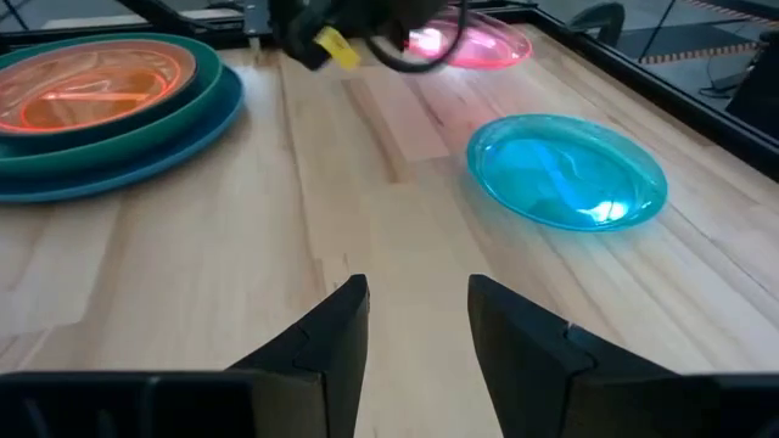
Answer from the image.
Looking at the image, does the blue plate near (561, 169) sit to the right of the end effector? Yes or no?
Yes.
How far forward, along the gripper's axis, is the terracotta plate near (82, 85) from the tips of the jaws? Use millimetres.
308 millimeters.
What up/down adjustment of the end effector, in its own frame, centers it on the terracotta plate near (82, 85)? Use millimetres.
Up: 45 millimeters.
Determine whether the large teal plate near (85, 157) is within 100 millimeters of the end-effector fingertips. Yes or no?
No.
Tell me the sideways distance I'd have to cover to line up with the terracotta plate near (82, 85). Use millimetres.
Left: 309 millimeters.
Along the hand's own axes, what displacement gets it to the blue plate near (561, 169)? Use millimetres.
Right: 139 millimeters, down: 23 millimeters, forward: 239 millimeters.
